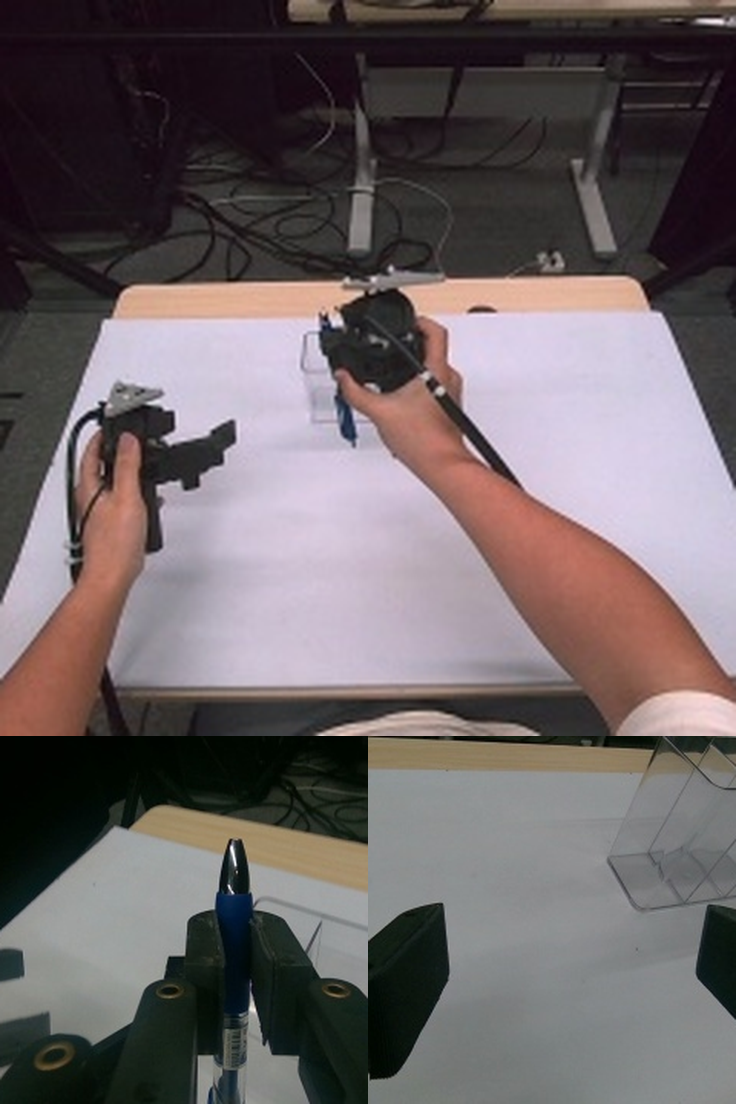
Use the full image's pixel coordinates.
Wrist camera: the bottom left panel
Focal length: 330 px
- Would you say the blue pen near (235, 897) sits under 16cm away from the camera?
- yes
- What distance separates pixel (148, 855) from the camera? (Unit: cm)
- Roughly 44.9cm from the viewpoint.
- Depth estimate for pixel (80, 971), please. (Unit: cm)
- It's about 34.8cm away.
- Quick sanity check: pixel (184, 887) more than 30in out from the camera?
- no
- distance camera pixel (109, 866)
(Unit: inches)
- Estimated at 17.7in.
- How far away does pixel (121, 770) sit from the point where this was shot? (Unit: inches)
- About 60.6in.
